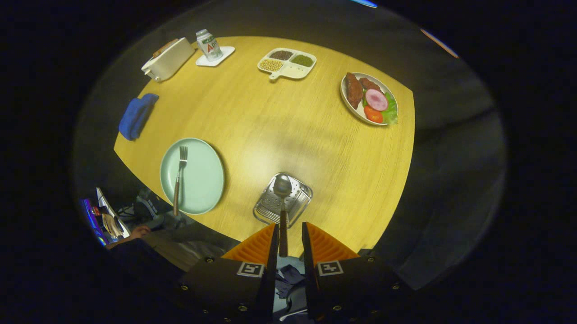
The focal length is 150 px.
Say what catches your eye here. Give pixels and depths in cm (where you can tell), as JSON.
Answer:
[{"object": "white coaster", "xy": [225, 53]}, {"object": "pale green plate", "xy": [203, 184], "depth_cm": 31.6}, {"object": "table", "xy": [279, 130], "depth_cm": 34.3}, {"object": "wire cutlery holder", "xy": [293, 203]}]

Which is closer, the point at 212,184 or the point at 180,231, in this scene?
the point at 212,184

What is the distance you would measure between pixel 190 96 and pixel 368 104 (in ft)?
1.784

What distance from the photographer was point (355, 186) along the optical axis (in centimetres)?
34.2

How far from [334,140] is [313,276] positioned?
33.6cm

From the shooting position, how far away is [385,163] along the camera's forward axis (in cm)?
35.2

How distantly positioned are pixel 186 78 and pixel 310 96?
0.475m

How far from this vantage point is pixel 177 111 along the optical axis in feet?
1.082

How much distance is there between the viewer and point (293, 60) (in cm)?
34.4

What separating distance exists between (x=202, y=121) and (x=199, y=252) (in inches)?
18.22

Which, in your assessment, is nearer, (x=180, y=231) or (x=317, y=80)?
(x=317, y=80)

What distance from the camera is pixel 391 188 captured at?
0.348 metres

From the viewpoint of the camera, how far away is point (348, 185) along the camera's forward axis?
1.118ft

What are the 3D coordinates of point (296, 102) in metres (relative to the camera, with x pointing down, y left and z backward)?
(-0.195, -0.012, -0.352)

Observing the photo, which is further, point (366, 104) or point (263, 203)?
point (366, 104)

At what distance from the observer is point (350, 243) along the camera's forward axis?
0.332 metres

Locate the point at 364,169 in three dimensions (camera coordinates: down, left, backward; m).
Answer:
(0.004, -0.183, -0.346)

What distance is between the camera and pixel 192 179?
0.315 metres
